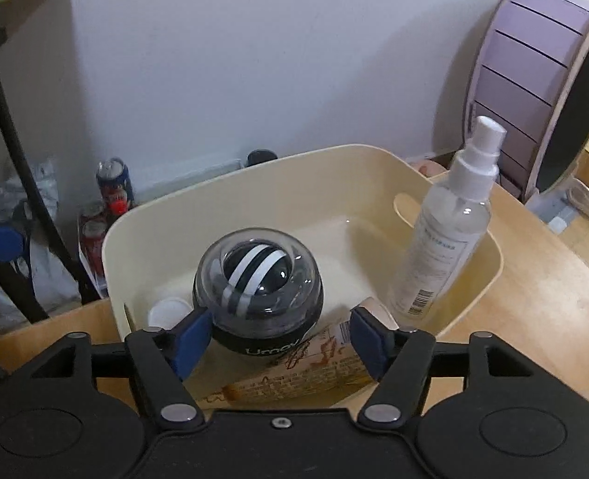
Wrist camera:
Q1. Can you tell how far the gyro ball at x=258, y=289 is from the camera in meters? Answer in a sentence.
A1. The camera is separated from the gyro ball at x=258, y=289 by 0.162 m.

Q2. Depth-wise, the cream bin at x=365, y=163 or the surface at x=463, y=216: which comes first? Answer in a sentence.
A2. Checking the cream bin at x=365, y=163 against the surface at x=463, y=216, the one with less depth is the surface at x=463, y=216.

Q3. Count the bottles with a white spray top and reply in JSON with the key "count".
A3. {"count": 1}

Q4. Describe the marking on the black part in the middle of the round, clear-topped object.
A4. It has white stripes running across it.

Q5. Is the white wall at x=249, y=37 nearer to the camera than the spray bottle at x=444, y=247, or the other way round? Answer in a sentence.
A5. Comparing how far the spray bottle at x=444, y=247 and the white wall at x=249, y=37 are from the camera, the nearer is the spray bottle.

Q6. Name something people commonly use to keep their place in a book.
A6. A bookmark

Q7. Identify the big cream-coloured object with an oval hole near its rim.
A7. It is a plastic bin or tub with a handle hole.

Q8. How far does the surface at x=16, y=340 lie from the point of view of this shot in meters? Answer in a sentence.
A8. From where the picture was taken, the surface at x=16, y=340 is about 0.176 m away.

